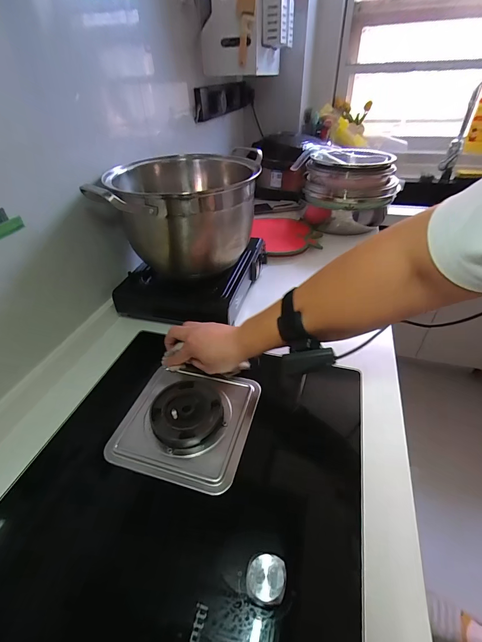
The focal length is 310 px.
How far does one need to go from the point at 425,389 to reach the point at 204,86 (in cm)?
164.1

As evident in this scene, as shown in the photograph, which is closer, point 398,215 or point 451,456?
point 398,215

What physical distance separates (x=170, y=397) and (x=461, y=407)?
1.570m

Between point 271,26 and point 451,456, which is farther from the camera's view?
point 451,456

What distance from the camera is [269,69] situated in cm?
107.7

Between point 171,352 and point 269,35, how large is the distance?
1.046 meters

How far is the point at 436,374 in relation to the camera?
1.563 metres

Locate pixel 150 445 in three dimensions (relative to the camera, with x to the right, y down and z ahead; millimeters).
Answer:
(-129, 179, 441)

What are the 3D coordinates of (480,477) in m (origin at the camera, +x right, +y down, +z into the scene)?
(1.041, 0.681, 1.332)

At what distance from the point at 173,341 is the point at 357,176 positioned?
74.0cm

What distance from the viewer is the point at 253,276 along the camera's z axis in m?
0.782

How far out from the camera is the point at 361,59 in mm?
1701

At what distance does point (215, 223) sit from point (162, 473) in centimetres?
41.0

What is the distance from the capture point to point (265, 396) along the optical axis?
0.628 metres

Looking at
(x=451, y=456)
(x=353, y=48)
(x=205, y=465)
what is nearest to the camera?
(x=205, y=465)

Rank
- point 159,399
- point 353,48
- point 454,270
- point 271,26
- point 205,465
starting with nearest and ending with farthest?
point 454,270, point 205,465, point 159,399, point 271,26, point 353,48

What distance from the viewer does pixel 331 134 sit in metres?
1.377

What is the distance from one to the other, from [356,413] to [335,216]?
63.3 centimetres

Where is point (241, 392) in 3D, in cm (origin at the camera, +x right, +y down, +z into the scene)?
(0.0, 12.1, 51.7)

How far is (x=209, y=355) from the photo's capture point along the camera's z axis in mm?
493

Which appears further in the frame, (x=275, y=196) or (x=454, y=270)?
(x=275, y=196)

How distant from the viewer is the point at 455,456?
4.626 ft

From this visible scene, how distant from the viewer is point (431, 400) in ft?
5.056
